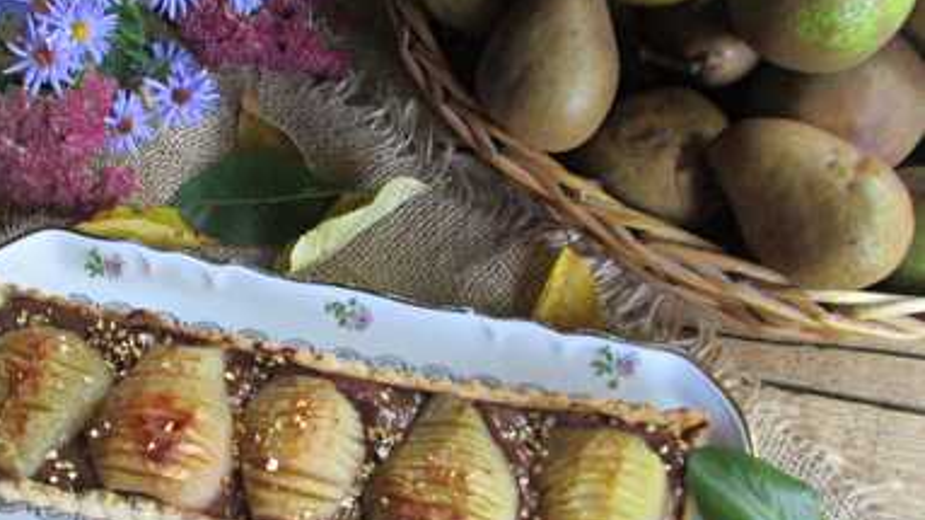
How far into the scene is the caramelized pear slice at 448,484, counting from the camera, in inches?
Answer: roughly 28.6 in
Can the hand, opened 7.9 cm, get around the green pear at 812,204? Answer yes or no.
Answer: yes
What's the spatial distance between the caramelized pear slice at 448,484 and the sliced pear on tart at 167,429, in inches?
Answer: roughly 4.9 in
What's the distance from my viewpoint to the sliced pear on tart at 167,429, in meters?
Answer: roughly 0.739 m
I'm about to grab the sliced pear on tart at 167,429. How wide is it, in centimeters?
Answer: roughly 5.8 cm
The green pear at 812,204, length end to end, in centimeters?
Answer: roughly 9.3 cm
